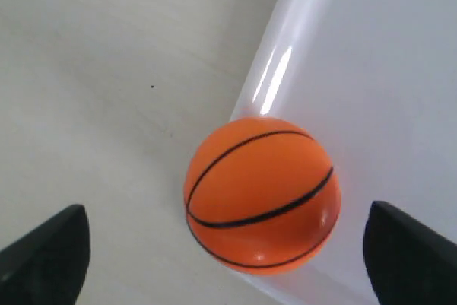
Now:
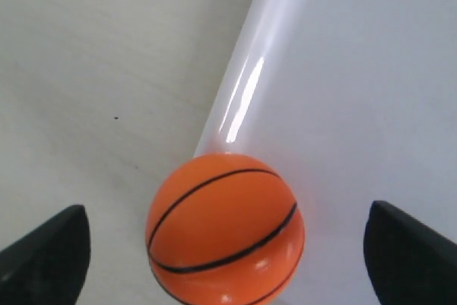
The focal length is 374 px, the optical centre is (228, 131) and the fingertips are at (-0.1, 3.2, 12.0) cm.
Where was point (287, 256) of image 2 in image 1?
[323, 219]
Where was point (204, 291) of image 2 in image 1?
[237, 247]
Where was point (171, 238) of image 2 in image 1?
[209, 195]
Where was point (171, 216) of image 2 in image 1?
[210, 174]
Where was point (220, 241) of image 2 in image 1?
[256, 199]
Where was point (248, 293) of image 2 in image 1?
[281, 253]
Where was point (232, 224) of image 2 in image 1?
[268, 183]
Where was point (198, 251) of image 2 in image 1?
[234, 207]
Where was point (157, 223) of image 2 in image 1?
[197, 180]
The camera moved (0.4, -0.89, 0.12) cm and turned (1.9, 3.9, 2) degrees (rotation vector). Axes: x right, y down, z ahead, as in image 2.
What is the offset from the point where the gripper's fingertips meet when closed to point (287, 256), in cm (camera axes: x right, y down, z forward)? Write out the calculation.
In image 1: (323, 219)
Lens distortion: small
Without the rotation = (323, 219) rotated by (-1.9, -3.9, -2) degrees = (300, 228)
Shift in y = 228 - 256 = -28 px
Pixels from centre = 228 - 131 = 97 px
Depth = (focal length · move down - pixels from centre · move ahead) / shift = (374 · (-0.89) - 97 · 0.12) / (-28) = (-332.86 - 11.64) / (-28) = -344.5 / (-28) = 12.3 cm
Right of the camera = (x - centre x) · depth / focal length = (287 - 228) · 12.3 / 374 = 1.9 cm
Down from the camera = (y - centre y) · depth / focal length = (256 - 131) · 12.3 / 374 = 4.1 cm
Offset = (right, down, depth) - fingertips = (1.9, 4.1, 12.3) - (-0.1, 3.2, 12.0) = (2.0, 0.9, 0.3) cm
Between the fingers? maybe
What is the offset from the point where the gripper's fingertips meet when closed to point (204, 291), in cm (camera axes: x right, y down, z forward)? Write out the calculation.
In image 1: (237, 247)
Lens distortion: small
Without the rotation = (237, 247) rotated by (-1.9, -3.9, -2) degrees = (216, 261)
Shift in y = 261 - 291 = -30 px
Pixels from centre = 261 - 131 = 130 px
Depth = (focal length · move down - pixels from centre · move ahead) / shift = (374 · (-0.89) - 130 · 0.12) / (-30) = (-332.86 - 15.6) / (-30) = -348.46 / (-30) = 11.6 cm
Right of the camera = (x - centre x) · depth / focal length = (204 - 228) · 11.6 / 374 = -0.7 cm
Down from the camera = (y - centre y) · depth / focal length = (291 - 131) · 11.6 / 374 = 5.0 cm
Offset = (right, down, depth) - fingertips = (-0.7, 5.0, 11.6) - (-0.1, 3.2, 12.0) = (-0.6, 1.8, -0.4) cm
Between the fingers? maybe
